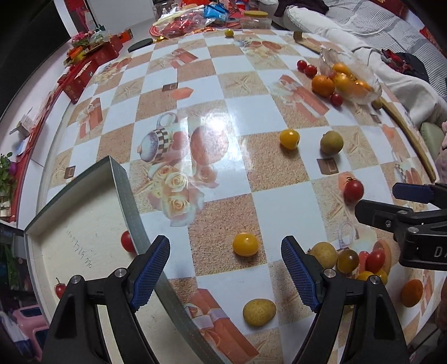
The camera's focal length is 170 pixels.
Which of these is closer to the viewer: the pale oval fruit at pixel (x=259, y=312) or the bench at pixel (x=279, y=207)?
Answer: the pale oval fruit
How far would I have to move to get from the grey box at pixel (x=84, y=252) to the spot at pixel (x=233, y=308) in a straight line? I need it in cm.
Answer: 17.2 cm
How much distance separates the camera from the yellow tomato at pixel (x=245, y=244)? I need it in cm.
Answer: 13.1 cm
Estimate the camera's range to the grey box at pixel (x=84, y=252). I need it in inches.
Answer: 5.4 in
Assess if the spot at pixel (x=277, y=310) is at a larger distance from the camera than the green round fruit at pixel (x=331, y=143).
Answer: no
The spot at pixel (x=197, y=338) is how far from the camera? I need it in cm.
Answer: 10.3 cm
